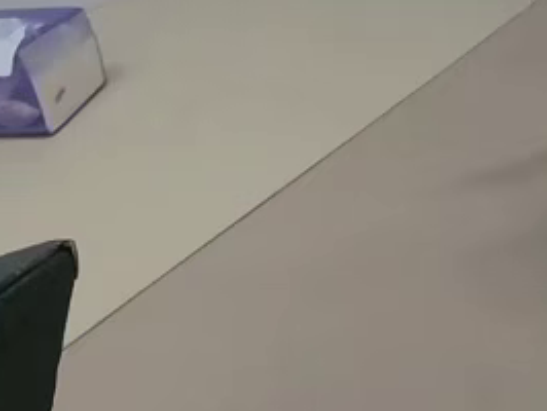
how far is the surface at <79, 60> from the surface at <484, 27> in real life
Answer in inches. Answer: approx. 11.9 inches
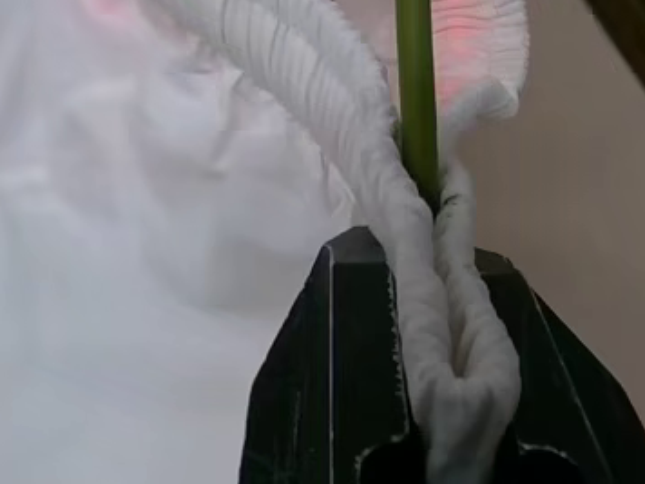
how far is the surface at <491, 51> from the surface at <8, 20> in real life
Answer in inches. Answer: approx. 8.7 inches
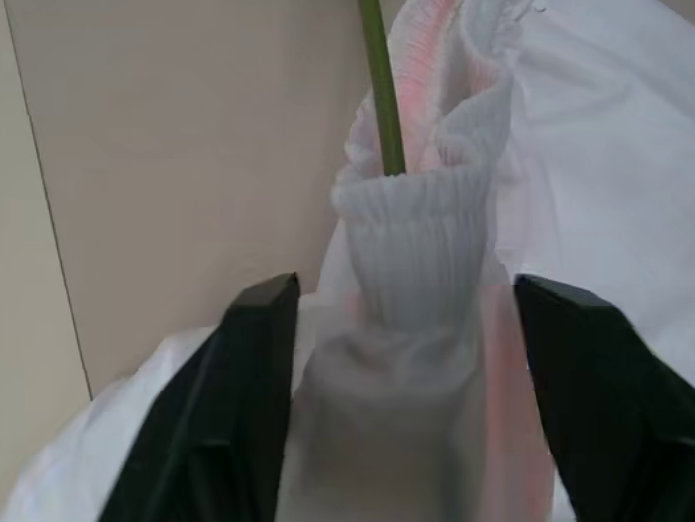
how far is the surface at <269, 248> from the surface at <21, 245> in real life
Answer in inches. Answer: approx. 5.6 inches
